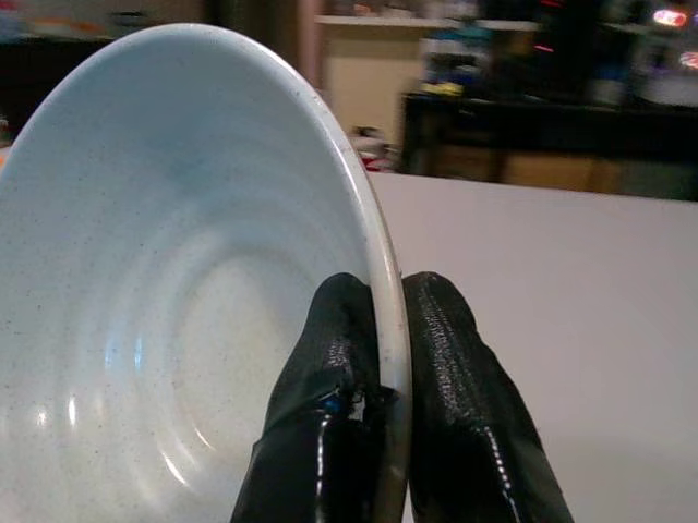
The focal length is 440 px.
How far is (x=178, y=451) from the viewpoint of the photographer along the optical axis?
0.138 m

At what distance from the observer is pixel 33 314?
0.481 ft

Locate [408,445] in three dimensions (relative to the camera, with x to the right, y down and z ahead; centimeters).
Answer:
(0.9, 2.7, 6.4)

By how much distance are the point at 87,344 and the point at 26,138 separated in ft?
0.224

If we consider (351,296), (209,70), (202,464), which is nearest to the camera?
(351,296)

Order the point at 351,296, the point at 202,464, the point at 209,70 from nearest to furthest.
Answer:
the point at 351,296 → the point at 209,70 → the point at 202,464

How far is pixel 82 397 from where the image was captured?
0.484 ft

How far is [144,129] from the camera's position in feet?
0.428

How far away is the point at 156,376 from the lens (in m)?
0.146

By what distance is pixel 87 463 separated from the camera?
0.463 ft

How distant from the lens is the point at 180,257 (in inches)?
5.73

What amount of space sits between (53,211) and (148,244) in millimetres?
31

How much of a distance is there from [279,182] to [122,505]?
0.109 m

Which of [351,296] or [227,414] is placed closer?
[351,296]

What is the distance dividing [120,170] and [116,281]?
0.125ft

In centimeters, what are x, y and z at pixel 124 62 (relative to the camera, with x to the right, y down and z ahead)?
(-5.7, -5.0, 11.3)

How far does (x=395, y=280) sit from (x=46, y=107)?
0.118m

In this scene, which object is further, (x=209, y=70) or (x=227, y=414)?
(x=227, y=414)

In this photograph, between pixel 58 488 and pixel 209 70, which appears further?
pixel 58 488

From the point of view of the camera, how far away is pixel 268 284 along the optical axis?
0.132m

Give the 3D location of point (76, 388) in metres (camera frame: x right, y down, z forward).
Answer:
(-0.091, 0.044, 0.148)

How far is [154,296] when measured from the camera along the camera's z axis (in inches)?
5.84

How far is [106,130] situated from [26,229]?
4.4cm
